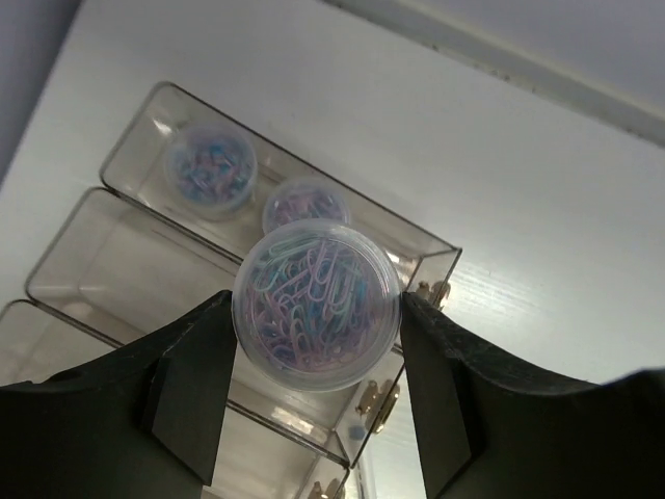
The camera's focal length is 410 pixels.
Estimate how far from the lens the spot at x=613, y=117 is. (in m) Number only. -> 0.383
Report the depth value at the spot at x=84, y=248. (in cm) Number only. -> 29.3
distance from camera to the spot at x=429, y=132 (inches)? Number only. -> 13.8
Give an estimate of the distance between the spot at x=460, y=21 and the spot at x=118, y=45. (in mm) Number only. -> 291
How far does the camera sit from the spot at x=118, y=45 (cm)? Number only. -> 31.6
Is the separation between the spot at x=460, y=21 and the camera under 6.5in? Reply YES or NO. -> NO
